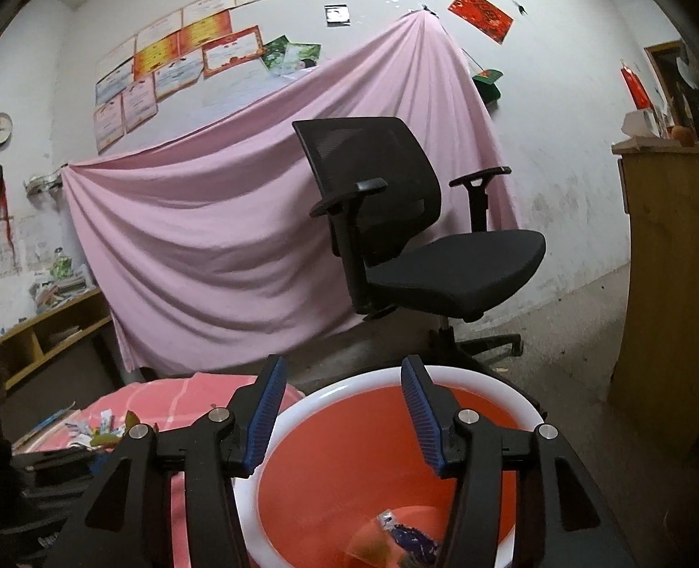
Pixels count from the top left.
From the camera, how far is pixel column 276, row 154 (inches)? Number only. 36
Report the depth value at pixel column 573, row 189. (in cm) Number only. 106
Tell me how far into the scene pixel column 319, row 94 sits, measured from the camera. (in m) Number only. 0.89
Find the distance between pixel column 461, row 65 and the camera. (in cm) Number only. 83
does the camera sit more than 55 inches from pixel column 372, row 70 No
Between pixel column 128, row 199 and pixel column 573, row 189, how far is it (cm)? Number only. 209
